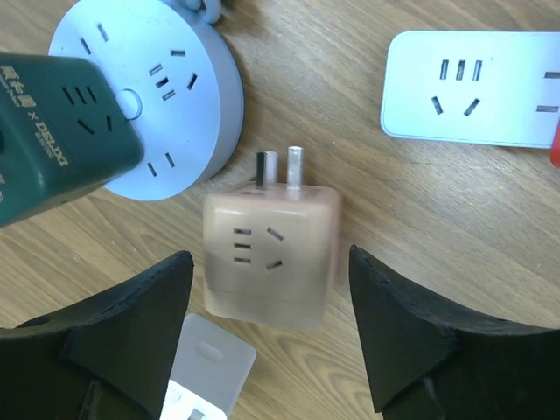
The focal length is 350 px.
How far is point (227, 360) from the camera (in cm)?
20.8
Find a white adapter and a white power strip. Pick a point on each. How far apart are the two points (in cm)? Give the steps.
White adapter: pixel (271, 232), depth ≈ 14.2 cm
White power strip: pixel (485, 87), depth ≈ 13.9 cm
Difference across the image ≈ 10.5 cm
Depth difference = 14.2 - 13.9 = 0.3 cm
Straight-line distance = sqrt(difference across the image^2 + depth difference^2) = sqrt(10.5^2 + 0.3^2) = 10.5 cm
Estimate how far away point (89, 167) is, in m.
0.143
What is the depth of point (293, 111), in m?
0.185
